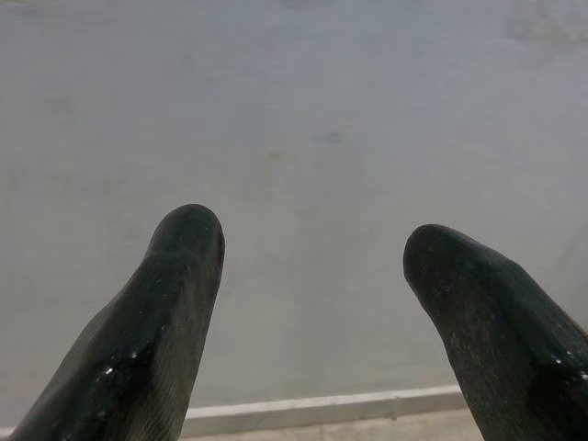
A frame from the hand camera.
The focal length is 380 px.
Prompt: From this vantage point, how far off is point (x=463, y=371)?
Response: 0.078 m from the camera.

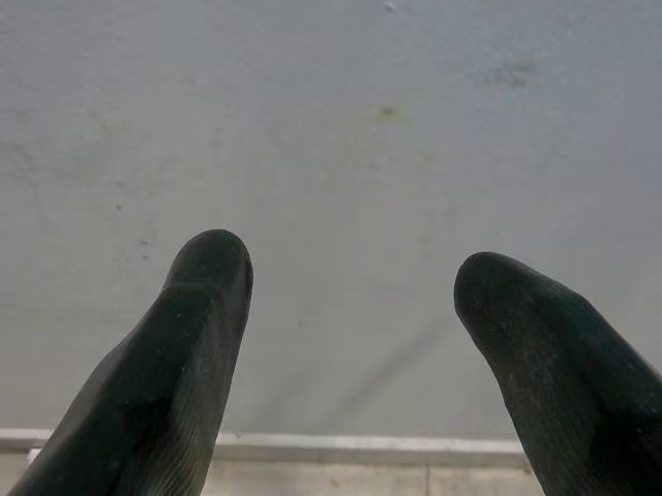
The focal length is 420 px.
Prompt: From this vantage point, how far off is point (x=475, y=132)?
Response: 0.278 m from the camera.

